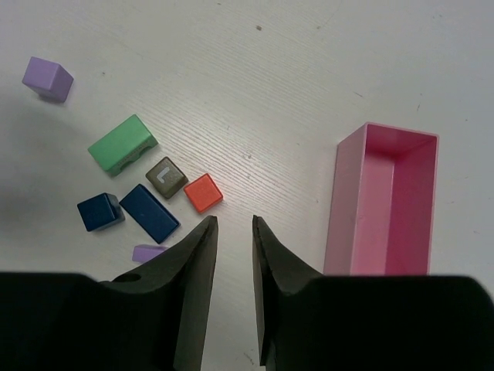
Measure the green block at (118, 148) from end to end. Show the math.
Physical size ≈ 5.8 cm
Opposite edges: (99, 164), (146, 127)
Apparent size = √((146 − 99)² + (164 − 127)²) = 60 px
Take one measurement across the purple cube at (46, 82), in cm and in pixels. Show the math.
Physical size ≈ 3.8 cm
Opposite edges: (42, 96), (54, 62)
Apparent size = √((54 − 42)² + (96 − 62)²) = 36 px
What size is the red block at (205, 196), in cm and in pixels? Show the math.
Physical size ≈ 3.2 cm
Opposite edges: (195, 180), (212, 207)
Apparent size = √((212 − 195)² + (207 − 180)²) = 32 px
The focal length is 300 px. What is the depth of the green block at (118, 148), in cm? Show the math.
Depth = focal length × physical size ÷ apparent size = 300 × 5.8 ÷ 60 = 29.0 cm
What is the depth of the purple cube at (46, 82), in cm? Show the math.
Depth = focal length × physical size ÷ apparent size = 300 × 3.8 ÷ 36 = 31.7 cm
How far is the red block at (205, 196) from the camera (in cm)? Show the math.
Depth = focal length × physical size ÷ apparent size = 300 × 3.2 ÷ 32 = 30.0 cm
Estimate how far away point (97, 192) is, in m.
0.321
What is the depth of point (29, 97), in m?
0.327
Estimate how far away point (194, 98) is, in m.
0.343
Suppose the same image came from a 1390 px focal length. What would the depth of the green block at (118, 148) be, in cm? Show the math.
Depth = focal length × physical size ÷ apparent size = 1390 × 5.8 ÷ 60 = 134.4 cm
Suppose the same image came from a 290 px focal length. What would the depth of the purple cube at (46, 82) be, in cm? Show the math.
Depth = focal length × physical size ÷ apparent size = 290 × 3.8 ÷ 36 = 30.6 cm
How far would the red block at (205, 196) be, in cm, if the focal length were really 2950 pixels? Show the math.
Depth = focal length × physical size ÷ apparent size = 2950 × 3.2 ÷ 32 = 295.0 cm
